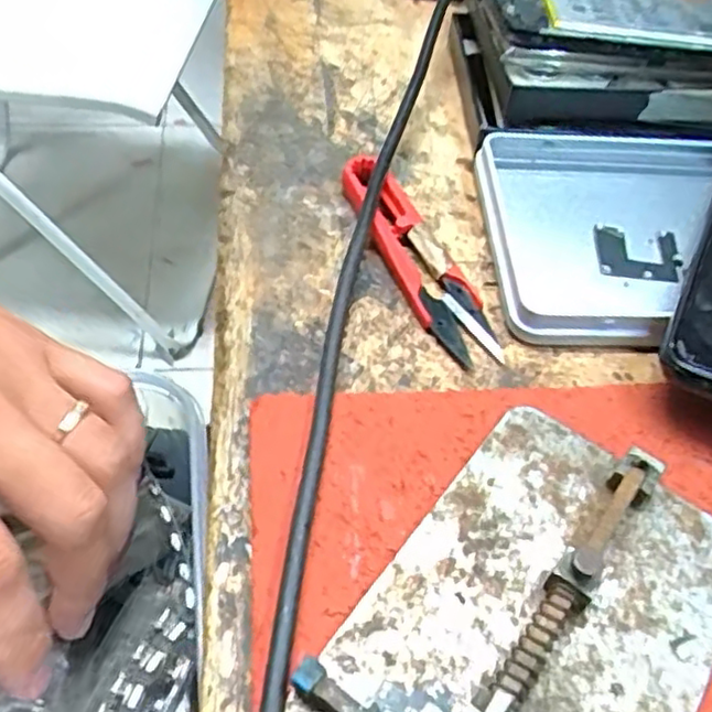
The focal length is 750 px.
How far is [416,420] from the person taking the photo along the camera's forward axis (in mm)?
232

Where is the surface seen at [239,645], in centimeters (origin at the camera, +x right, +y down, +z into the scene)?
(-3.0, 7.5, 19.4)

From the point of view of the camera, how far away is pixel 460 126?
0.331m

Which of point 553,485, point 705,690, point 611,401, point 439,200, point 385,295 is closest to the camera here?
point 705,690

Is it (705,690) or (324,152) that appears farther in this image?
(324,152)

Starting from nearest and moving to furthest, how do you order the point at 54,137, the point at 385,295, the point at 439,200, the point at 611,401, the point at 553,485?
the point at 553,485 < the point at 611,401 < the point at 385,295 < the point at 439,200 < the point at 54,137

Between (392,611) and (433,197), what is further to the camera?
(433,197)

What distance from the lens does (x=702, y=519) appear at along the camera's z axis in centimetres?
21.3

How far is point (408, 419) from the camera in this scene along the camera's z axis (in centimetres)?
23.2

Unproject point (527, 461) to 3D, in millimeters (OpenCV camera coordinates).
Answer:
(51, 31, 222)

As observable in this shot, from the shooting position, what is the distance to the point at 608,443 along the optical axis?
0.232 metres

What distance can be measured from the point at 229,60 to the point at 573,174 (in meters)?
0.170

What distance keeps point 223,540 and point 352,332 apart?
3.32 inches

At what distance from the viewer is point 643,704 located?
0.181m

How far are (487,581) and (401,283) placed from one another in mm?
113

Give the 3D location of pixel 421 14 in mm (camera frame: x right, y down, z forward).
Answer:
(36, -185, 402)

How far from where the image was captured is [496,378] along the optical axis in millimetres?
252

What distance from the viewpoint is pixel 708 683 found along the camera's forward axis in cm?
18.7

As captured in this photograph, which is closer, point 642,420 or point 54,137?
point 642,420

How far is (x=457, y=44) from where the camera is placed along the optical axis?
0.363 metres

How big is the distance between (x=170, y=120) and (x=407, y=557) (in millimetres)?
1405

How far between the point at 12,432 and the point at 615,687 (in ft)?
0.597
